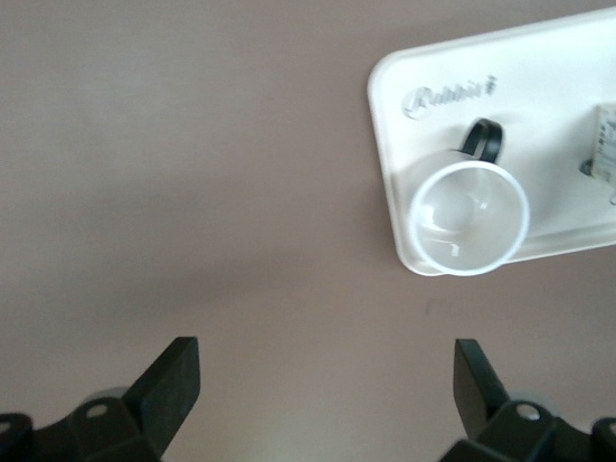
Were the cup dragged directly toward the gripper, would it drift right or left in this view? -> Left
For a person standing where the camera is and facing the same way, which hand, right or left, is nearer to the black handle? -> Right
